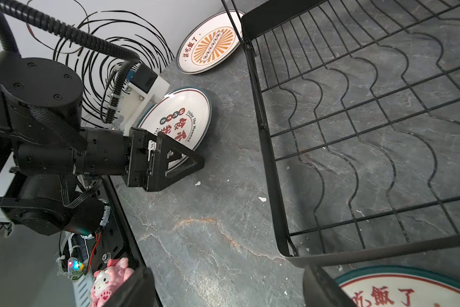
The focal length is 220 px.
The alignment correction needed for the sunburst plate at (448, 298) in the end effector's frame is 18 cm to the right and 9 cm down.
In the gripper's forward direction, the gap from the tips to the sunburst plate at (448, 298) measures 5 cm.
